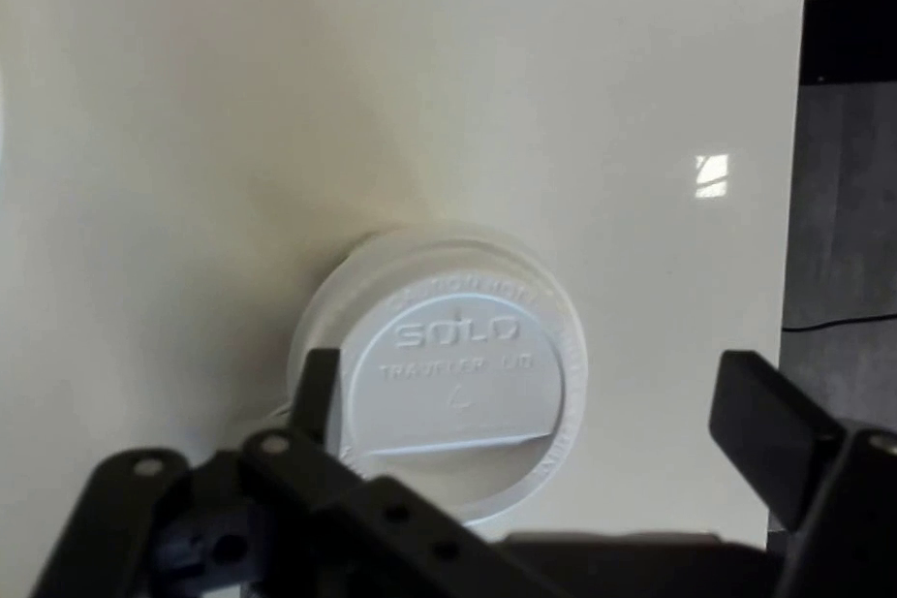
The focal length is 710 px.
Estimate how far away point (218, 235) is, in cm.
30.6
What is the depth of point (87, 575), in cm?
8.6
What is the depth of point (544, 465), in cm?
20.6
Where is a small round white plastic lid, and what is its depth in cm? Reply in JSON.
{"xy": [445, 312], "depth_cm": 19.0}
